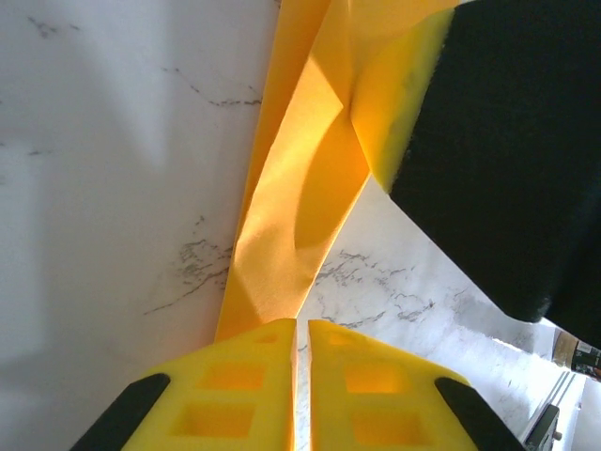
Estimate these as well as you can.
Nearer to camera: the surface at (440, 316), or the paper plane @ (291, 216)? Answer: The paper plane @ (291, 216) is closer.
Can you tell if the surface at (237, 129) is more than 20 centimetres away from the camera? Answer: nope
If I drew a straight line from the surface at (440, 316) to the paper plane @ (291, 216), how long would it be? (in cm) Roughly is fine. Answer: Approximately 11 centimetres.
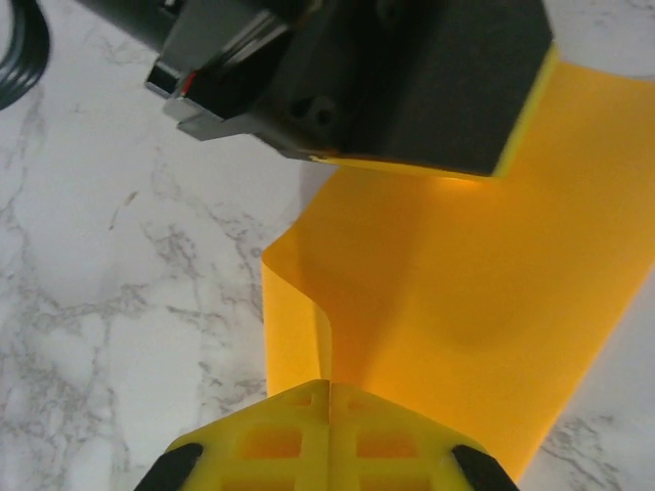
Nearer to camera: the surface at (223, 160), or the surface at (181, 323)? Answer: The surface at (181, 323) is closer.
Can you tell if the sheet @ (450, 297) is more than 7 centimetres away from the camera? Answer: yep
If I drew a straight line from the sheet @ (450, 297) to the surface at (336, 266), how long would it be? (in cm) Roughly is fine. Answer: Approximately 4 centimetres.
